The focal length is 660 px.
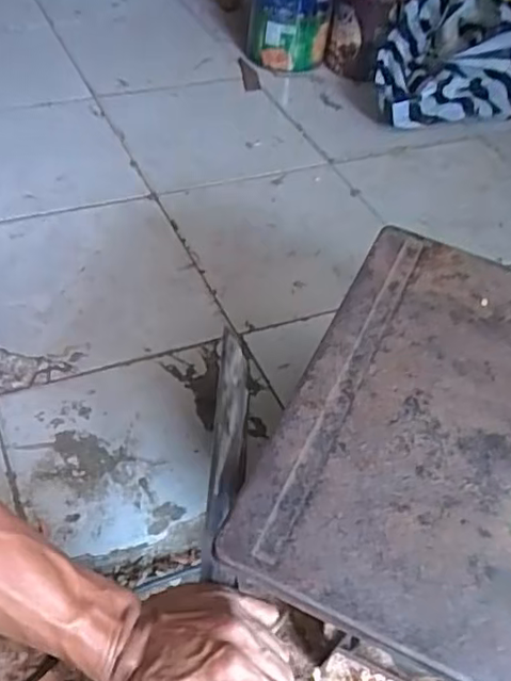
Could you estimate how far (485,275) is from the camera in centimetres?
54.0

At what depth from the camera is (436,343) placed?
48.6cm

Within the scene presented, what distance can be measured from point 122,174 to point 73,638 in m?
0.758

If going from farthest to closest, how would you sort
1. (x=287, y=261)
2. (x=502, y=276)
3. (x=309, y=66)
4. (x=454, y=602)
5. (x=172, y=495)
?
1. (x=309, y=66)
2. (x=287, y=261)
3. (x=172, y=495)
4. (x=502, y=276)
5. (x=454, y=602)

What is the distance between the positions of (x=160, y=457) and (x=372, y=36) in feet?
3.047

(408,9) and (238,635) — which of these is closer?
(238,635)

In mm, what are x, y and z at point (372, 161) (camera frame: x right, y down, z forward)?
(188, -289, 1109)

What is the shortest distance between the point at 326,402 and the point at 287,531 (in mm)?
98

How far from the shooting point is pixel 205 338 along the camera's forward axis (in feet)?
2.566

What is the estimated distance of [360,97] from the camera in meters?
1.216

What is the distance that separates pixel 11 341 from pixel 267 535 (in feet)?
1.570

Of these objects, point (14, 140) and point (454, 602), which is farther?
point (14, 140)

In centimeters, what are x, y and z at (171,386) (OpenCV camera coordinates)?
(-9.6, 5.3, 73.5)

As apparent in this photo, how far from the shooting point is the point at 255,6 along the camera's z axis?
4.248 ft

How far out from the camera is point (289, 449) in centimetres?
41.2

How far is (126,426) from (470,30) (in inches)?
38.41

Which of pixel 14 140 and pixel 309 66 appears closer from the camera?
pixel 14 140

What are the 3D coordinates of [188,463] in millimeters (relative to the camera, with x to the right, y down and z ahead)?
(-69, 126, 661)

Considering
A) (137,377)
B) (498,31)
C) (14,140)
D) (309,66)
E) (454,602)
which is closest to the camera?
(454,602)

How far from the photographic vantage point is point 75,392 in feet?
2.297

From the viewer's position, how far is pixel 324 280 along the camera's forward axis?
2.882ft

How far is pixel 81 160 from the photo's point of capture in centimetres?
100.9

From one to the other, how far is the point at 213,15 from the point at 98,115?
1.602ft
